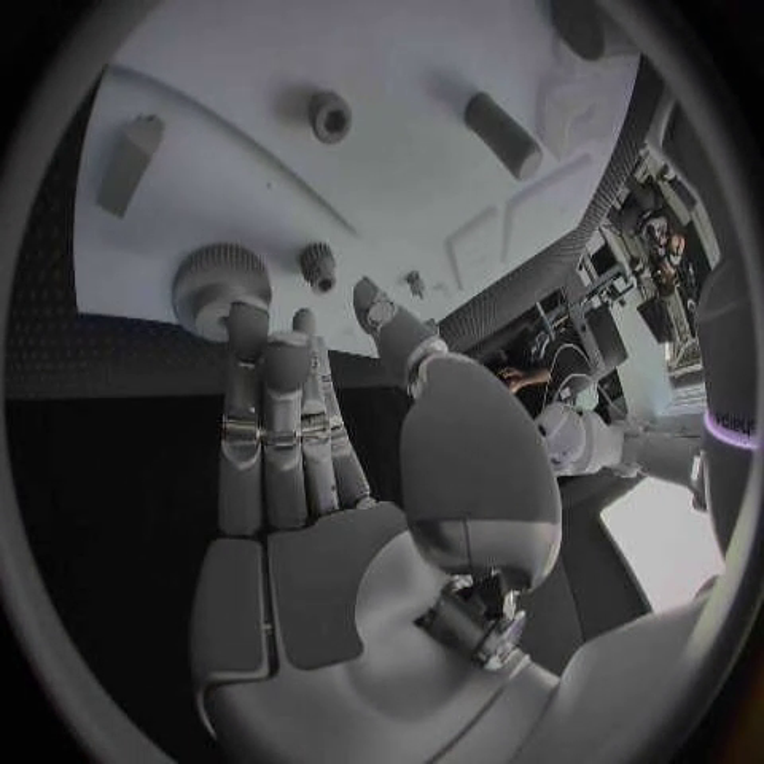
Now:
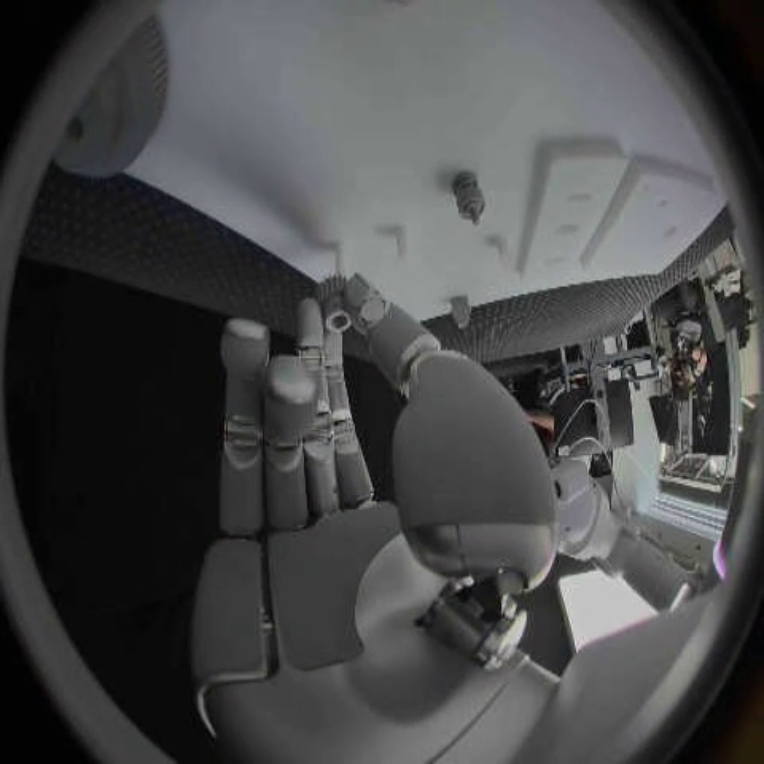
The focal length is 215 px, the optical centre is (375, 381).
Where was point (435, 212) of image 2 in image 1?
[399, 293]
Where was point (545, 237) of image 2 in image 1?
[469, 270]
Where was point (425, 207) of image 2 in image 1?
[394, 294]
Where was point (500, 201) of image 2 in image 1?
[434, 270]
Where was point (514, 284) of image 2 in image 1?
[463, 296]
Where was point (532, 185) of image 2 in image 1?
[449, 255]
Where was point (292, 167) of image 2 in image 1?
[324, 306]
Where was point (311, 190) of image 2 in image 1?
[334, 311]
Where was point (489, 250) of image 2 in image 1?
[437, 291]
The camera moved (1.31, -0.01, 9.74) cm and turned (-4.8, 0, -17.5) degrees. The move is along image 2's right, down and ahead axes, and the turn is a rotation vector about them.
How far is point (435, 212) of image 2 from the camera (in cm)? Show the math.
In image 1: (399, 293)
Lens distortion: too large to triangulate
Depth by eye ≈ 10.7 cm
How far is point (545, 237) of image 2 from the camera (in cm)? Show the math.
In image 1: (469, 270)
Lens distortion: too large to triangulate
Depth by eye ≈ 10.9 cm
